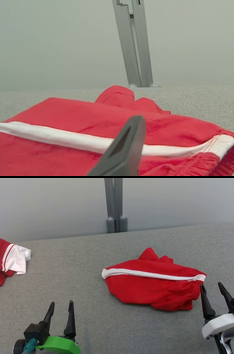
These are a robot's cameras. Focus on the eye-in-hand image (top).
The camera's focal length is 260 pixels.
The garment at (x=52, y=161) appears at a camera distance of 24.9cm.
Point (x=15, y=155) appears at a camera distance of 27.1cm.
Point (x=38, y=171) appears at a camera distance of 24.8cm.
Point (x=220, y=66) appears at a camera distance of 69.6cm.
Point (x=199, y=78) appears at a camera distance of 72.7cm.
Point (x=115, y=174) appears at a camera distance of 8.2cm.
